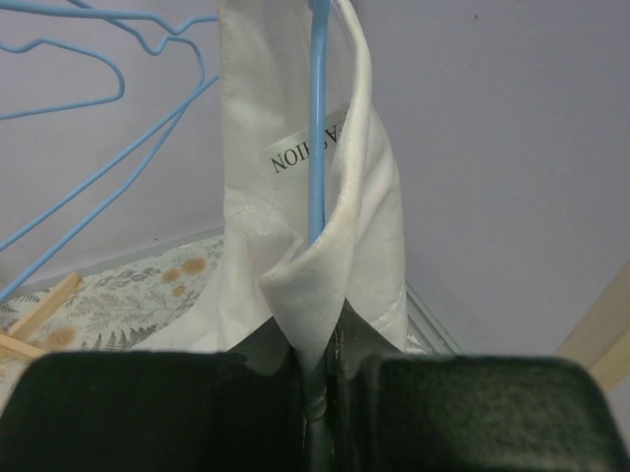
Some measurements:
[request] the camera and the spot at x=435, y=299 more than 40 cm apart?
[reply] Yes.
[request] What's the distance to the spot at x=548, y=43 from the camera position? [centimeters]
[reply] 31.5 cm.
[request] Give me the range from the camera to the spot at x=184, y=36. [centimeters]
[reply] 51.6 cm.
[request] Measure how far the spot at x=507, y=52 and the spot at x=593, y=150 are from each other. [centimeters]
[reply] 12.0 cm.
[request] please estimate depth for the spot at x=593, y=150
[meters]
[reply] 0.310 m.
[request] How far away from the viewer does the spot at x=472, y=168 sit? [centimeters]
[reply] 44.3 cm.
